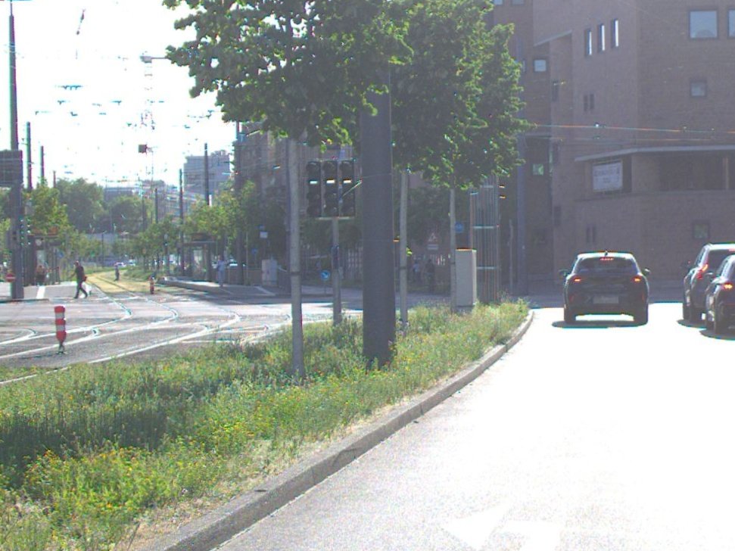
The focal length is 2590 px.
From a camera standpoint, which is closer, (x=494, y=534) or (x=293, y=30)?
(x=494, y=534)

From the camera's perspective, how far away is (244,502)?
1453 cm

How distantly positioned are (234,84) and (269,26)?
70cm

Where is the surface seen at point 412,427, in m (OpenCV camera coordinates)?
(0.36, 1.21, 20.80)

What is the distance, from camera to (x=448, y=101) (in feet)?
119

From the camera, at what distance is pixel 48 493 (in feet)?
48.7

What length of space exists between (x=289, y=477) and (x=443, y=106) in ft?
67.5

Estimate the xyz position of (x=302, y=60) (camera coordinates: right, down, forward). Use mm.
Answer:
(-639, -2103, 25552)

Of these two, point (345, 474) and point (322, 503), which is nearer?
point (322, 503)

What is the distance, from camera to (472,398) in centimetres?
2610

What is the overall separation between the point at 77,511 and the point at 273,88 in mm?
11837

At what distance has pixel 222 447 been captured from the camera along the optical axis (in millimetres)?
17502

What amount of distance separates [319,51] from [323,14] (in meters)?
0.69

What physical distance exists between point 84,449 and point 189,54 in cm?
845

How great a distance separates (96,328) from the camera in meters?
44.6

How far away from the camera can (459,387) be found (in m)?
26.3

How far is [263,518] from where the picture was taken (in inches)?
543

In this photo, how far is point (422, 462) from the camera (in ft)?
61.9

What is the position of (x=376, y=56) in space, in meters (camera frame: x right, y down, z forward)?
(0.09, -2.12, 25.25)

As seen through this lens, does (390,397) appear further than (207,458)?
Yes

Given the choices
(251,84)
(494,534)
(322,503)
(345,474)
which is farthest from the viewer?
(251,84)

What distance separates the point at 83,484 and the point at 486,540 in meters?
2.47

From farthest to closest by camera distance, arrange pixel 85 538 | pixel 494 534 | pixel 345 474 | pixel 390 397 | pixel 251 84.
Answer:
pixel 251 84, pixel 390 397, pixel 345 474, pixel 494 534, pixel 85 538
